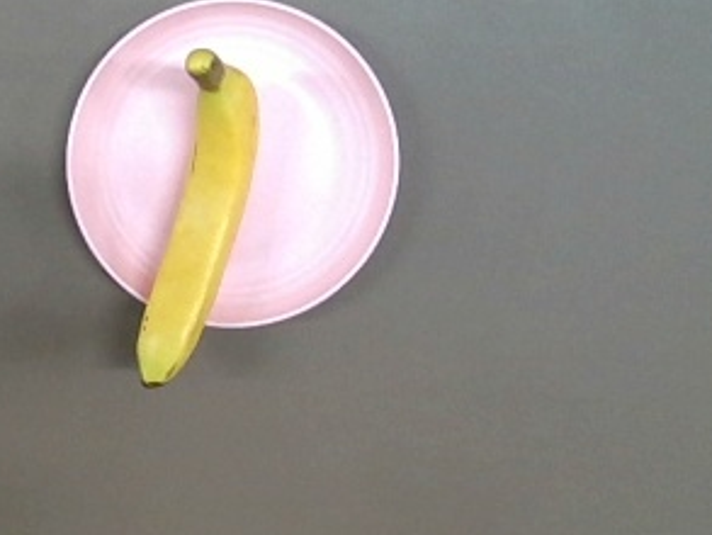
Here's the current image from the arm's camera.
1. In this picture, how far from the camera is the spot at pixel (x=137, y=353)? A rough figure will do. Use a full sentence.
The camera is separated from the spot at pixel (x=137, y=353) by 22 inches.
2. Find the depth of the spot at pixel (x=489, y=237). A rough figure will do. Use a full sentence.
Measured from the camera, the spot at pixel (x=489, y=237) is 24 inches away.
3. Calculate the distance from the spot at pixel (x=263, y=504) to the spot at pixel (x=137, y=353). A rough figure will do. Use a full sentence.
A string stretched from the spot at pixel (x=263, y=504) to the spot at pixel (x=137, y=353) would measure 6 inches.
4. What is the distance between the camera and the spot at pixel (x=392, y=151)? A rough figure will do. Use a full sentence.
The spot at pixel (x=392, y=151) is at a depth of 22 inches.
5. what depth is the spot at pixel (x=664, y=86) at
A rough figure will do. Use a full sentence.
From the lens, the spot at pixel (x=664, y=86) is about 24 inches away.
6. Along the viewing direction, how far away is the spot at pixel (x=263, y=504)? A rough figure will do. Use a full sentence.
Along the camera's viewing axis, the spot at pixel (x=263, y=504) is 25 inches out.
